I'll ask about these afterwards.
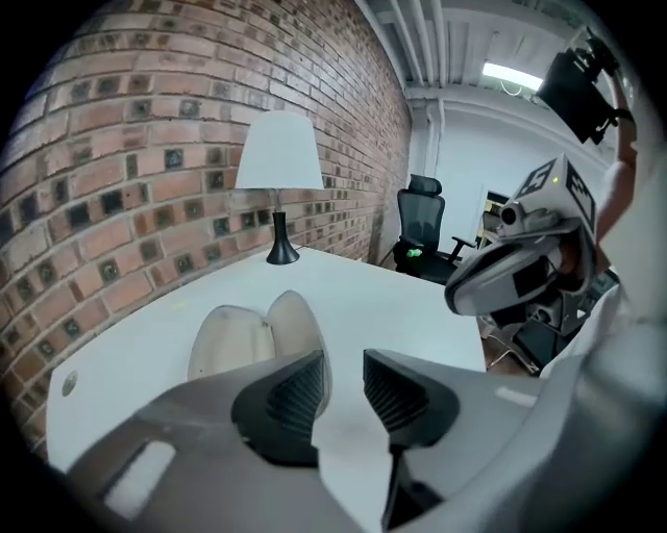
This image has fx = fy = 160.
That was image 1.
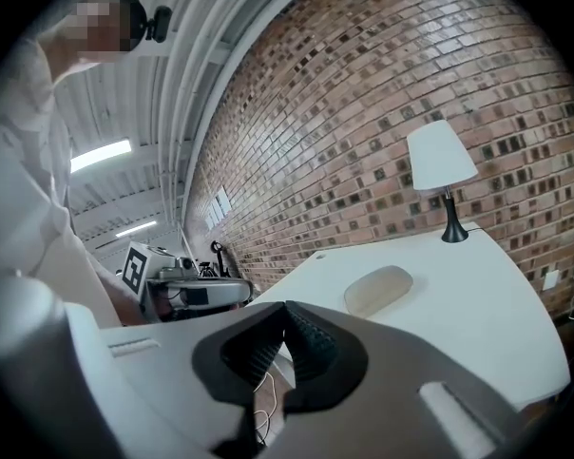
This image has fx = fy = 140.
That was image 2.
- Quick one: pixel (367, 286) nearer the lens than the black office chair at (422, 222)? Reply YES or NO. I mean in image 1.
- YES
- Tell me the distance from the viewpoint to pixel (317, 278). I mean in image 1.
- Around 36.7 centimeters
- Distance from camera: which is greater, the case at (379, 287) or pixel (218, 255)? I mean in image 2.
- Pixel (218, 255)
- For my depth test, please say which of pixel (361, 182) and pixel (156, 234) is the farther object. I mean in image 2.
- Pixel (156, 234)
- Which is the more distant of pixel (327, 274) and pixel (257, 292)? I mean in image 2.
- Pixel (257, 292)
